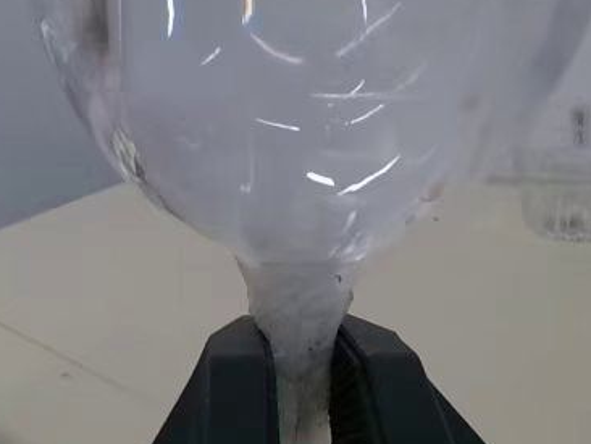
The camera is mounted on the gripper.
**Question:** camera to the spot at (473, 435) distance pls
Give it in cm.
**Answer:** Somewhere near 6.9 centimeters.

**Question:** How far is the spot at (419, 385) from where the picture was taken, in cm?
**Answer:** Estimated at 7.3 centimeters.

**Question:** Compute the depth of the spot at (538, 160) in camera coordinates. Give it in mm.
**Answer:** Its depth is about 445 millimeters.

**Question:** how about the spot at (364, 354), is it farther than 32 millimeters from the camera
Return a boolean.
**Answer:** true

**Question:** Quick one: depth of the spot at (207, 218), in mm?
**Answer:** Around 92 millimeters.

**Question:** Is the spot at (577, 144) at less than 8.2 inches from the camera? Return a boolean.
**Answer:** false

